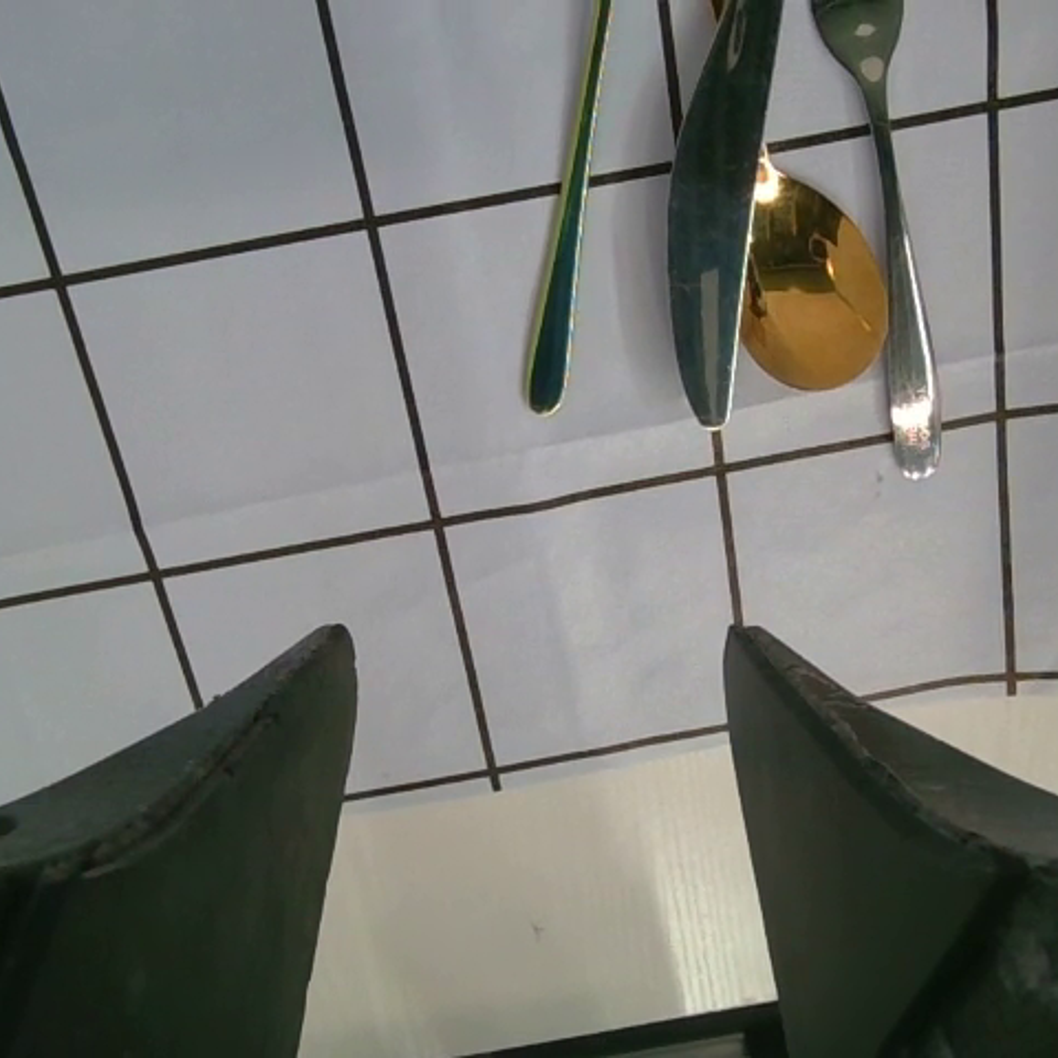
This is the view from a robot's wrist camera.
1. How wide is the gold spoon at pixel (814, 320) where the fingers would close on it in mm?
35 millimetres.
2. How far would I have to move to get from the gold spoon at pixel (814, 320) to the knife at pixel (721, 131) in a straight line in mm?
52 millimetres.
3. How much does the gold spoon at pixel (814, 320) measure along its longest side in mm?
49 millimetres.
